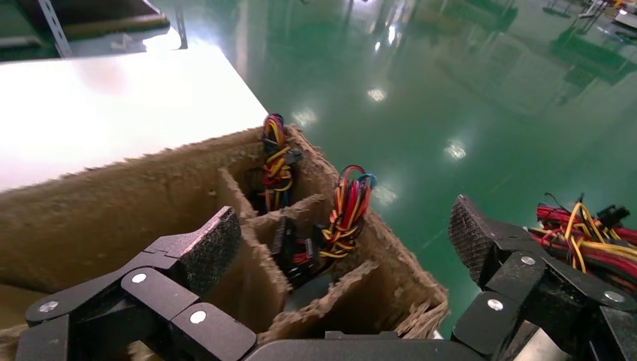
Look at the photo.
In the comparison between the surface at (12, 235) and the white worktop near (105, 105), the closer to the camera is the surface at (12, 235).
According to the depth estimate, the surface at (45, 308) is 3.2 inches from the camera.
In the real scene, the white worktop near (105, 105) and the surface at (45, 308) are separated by 32.6 inches, point to point.
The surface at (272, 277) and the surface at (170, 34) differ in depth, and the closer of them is the surface at (272, 277).
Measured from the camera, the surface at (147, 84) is 32.8 inches away.
